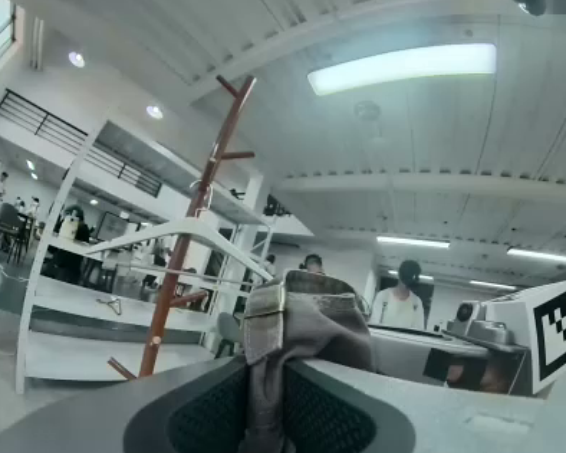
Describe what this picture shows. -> A gripper holds a grey garment in a large white indoor space, with a reddish-brown wooden coat stand, a white clothes hanger, white shelving and a few people in the background.
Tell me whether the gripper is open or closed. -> The gripper is closed on a piece of grey fabric.
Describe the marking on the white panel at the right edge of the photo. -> It has a blocky black-and-white square pattern, like a printed visual marker.
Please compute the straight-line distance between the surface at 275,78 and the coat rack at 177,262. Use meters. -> 2.03 meters
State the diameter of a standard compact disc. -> About 12 centimetres.
